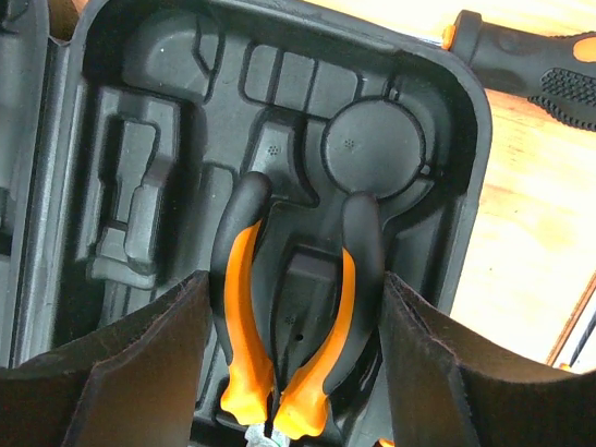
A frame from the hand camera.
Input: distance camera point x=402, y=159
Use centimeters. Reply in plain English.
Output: The camera is separated from point x=402, y=159 by 14.9 centimetres.
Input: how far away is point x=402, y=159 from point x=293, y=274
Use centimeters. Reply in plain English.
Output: The distance of point x=293, y=274 from point x=402, y=159 is about 5.6 centimetres.
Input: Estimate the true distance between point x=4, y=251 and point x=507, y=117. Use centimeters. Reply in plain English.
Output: The 3D distance between point x=4, y=251 and point x=507, y=117 comes to 20.6 centimetres.
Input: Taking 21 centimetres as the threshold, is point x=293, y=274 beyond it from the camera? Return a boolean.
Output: false
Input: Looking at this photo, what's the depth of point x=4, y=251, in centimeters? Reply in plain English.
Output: The camera is separated from point x=4, y=251 by 17.3 centimetres.
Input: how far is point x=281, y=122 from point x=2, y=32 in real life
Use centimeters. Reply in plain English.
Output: The real-world distance between point x=2, y=32 and point x=281, y=122 is approximately 11.6 centimetres.
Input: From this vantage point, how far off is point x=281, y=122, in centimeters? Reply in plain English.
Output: The camera depth at point x=281, y=122 is 15.3 centimetres.
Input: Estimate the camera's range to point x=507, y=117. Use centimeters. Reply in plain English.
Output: The camera sees point x=507, y=117 at a depth of 16.1 centimetres.
